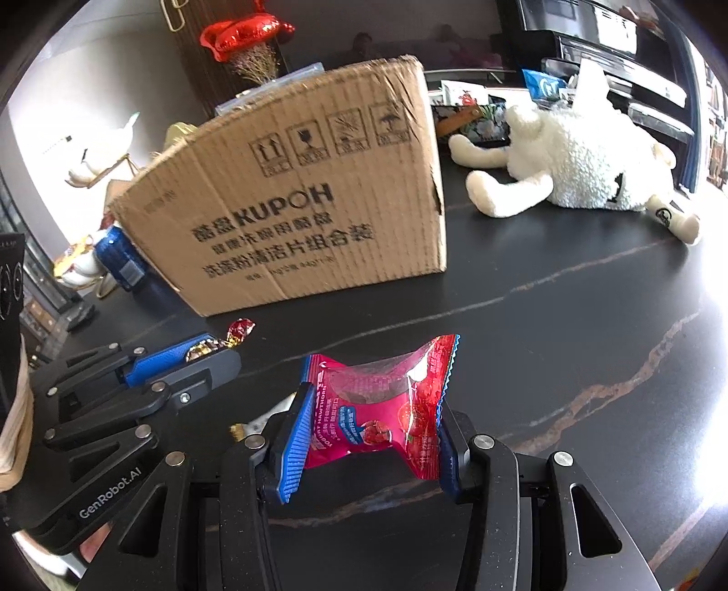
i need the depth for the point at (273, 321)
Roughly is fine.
22 cm.

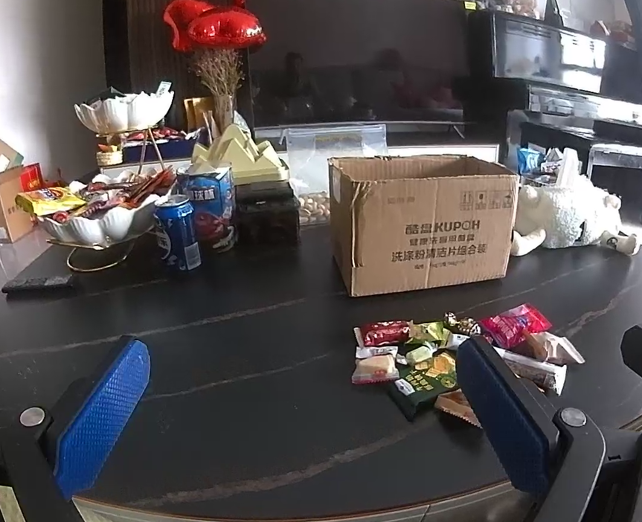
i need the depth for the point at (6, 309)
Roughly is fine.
43 cm.

